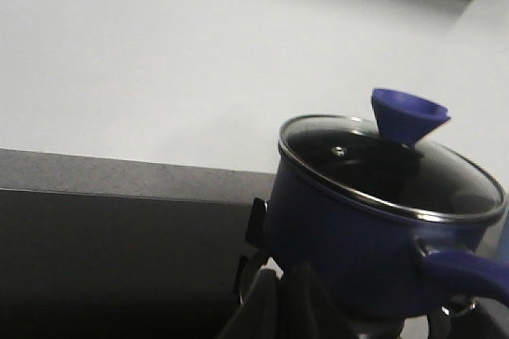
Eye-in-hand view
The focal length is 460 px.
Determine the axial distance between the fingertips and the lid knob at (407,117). Roughly 19.4 cm.
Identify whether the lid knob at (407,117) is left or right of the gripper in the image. Right.
